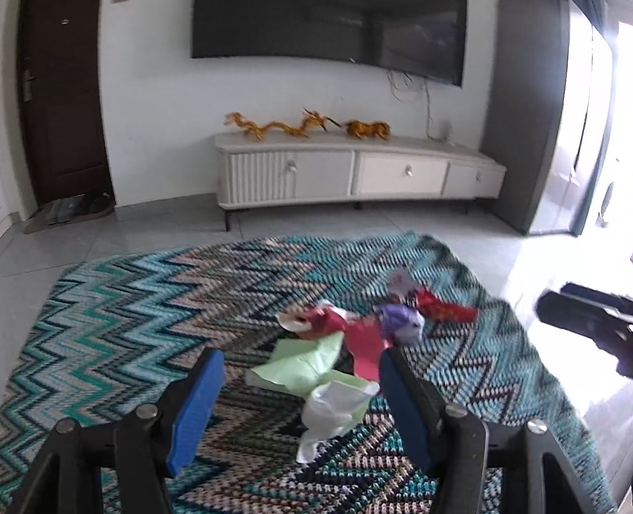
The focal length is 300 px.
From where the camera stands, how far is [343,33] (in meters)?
1.211

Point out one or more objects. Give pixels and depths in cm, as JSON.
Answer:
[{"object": "zigzag rug", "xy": [121, 314], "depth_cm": 27.1}, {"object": "white plastic bag", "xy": [331, 407], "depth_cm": 16.7}, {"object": "green paper", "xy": [300, 363], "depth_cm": 20.3}]

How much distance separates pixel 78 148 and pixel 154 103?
95.1cm

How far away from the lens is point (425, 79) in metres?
1.525

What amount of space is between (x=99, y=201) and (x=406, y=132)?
6.441 ft

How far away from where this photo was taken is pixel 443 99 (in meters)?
1.638

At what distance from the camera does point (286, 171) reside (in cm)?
130.6

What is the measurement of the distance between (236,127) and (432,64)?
1.206 m

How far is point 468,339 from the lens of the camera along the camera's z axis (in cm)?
28.5

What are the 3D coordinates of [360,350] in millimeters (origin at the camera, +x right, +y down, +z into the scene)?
(37, 77, 238)

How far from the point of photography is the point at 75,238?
4.038ft

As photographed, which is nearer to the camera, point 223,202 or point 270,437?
point 270,437

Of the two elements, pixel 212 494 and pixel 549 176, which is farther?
pixel 549 176

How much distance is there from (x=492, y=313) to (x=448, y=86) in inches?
73.32

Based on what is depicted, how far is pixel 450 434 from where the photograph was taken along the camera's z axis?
64mm

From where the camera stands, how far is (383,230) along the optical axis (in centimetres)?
149.8

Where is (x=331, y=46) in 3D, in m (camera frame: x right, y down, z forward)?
(0.087, -1.068, 1.240)
